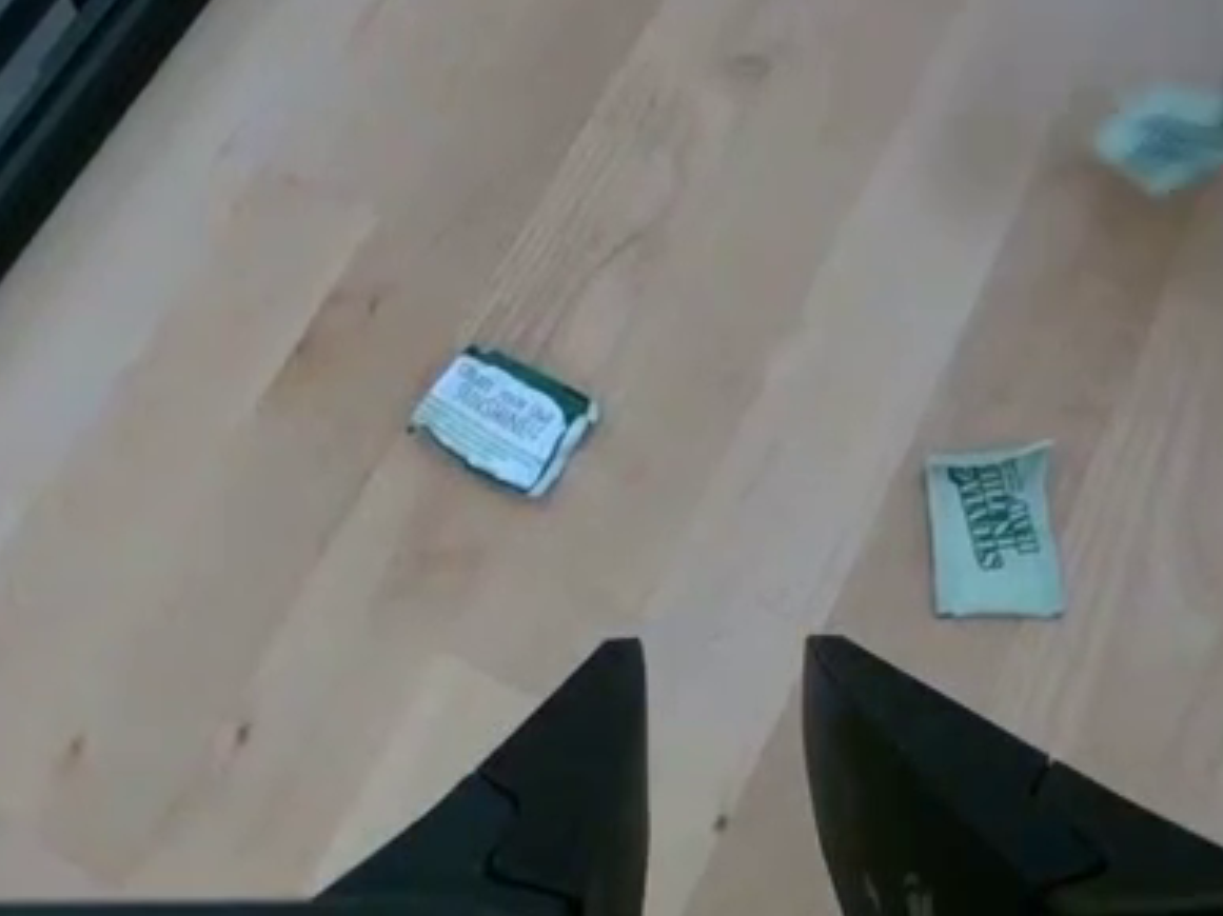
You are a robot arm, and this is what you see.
| breadth of the folded packet near (x=510, y=421) (inches) | 1.9 |
| physical length of the flat packet near (x=997, y=529) (inches) | 1.9 |
| the flat packet near (x=997, y=529) grip opening (inches) | 1.3 |
